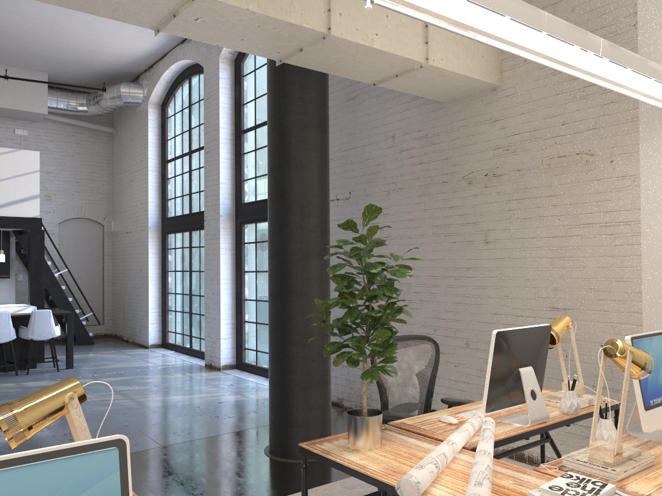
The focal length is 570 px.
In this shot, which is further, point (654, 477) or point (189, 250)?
point (189, 250)

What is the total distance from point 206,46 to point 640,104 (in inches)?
275

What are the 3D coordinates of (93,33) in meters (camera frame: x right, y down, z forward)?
(-3.91, -3.68, 9.43)

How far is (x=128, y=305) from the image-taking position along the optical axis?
470 inches

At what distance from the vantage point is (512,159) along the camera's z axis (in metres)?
4.56

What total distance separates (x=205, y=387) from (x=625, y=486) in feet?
19.7

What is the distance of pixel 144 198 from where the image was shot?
36.8ft

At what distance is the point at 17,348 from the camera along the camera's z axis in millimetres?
8740

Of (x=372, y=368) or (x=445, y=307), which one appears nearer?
(x=372, y=368)

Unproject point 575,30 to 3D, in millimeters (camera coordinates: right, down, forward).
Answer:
(996, -924, 2334)

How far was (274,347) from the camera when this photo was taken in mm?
4696

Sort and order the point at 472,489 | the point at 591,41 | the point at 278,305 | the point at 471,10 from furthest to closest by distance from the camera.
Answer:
the point at 278,305, the point at 591,41, the point at 471,10, the point at 472,489

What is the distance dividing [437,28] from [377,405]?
3586 millimetres

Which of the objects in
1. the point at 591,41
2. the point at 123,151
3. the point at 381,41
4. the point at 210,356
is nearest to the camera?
the point at 591,41

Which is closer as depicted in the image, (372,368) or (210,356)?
(372,368)

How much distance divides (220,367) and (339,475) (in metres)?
4.67

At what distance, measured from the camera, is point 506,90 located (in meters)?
4.61

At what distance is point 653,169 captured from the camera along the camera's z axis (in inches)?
146

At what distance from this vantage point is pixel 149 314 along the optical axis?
10993 mm

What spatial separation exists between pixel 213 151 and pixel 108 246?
5265 millimetres

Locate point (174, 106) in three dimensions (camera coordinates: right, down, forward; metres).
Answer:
(-2.97, -2.86, 10.86)

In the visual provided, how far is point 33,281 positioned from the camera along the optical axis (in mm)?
9408

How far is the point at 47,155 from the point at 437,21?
12.0 metres
